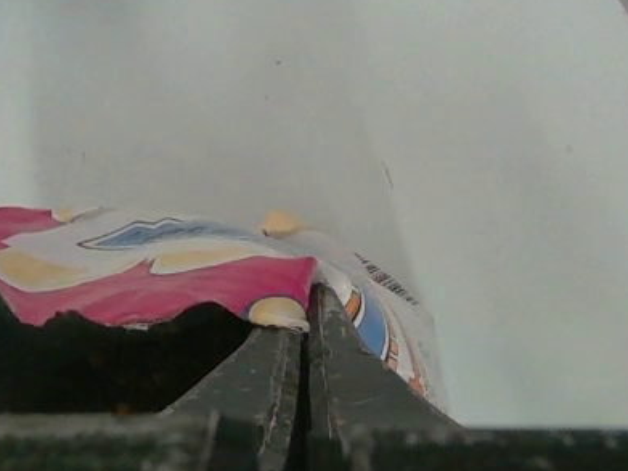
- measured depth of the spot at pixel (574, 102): 550 mm.
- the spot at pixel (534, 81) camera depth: 564 mm.
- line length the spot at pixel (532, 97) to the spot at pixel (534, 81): 18 mm.
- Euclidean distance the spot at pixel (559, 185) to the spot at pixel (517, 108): 78 mm.
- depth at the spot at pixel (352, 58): 587 mm.
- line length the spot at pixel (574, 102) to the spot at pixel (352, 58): 184 mm.
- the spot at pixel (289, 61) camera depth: 588 mm.
